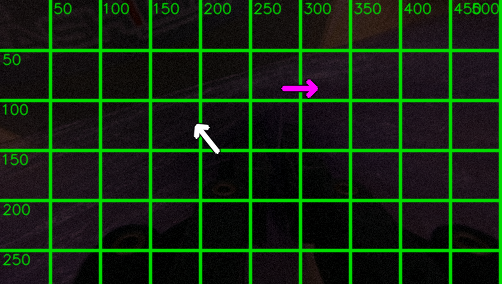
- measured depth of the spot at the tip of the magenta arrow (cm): 10.5
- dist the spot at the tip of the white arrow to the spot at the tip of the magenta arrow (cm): 4.6
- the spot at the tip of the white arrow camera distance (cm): 10.1
